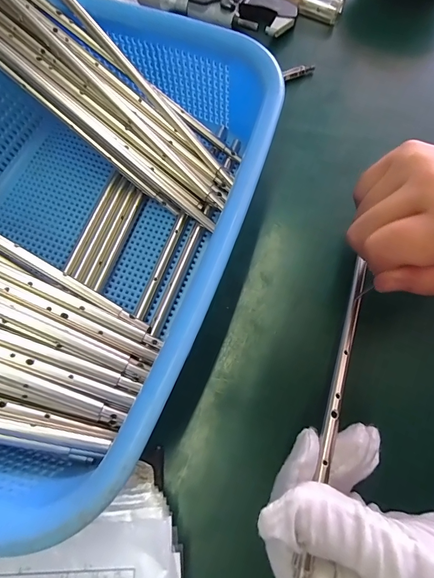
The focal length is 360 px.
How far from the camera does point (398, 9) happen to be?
1.038 feet

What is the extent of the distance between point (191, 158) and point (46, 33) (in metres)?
0.117

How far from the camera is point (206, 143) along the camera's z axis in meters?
0.256

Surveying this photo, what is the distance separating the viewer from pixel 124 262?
254 millimetres

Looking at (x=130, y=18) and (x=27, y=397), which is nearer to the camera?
(x=27, y=397)

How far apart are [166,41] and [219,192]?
0.352 ft

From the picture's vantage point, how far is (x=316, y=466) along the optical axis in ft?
0.519

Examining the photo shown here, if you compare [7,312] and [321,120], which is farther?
[321,120]

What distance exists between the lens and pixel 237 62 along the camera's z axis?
220 mm

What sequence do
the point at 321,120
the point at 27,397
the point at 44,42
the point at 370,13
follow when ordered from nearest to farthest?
the point at 27,397 → the point at 44,42 → the point at 321,120 → the point at 370,13

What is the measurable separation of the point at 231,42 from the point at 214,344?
0.635 ft

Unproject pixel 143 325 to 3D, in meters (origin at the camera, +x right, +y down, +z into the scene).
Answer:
(-0.045, 0.022, 0.226)

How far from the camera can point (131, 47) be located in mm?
247

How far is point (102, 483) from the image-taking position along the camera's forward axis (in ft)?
0.490

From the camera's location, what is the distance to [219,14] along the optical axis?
297 mm

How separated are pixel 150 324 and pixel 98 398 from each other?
2.06 inches

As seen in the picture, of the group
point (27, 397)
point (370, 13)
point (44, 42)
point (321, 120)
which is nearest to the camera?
point (27, 397)

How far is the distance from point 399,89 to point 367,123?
0.178ft

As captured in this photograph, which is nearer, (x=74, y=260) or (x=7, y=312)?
(x=7, y=312)

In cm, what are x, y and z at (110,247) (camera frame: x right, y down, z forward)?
(-7.3, -3.0, 24.9)

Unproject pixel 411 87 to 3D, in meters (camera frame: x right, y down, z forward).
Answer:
(0.173, -0.180, 0.292)

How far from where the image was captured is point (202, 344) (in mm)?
232

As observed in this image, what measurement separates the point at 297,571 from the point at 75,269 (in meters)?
0.201
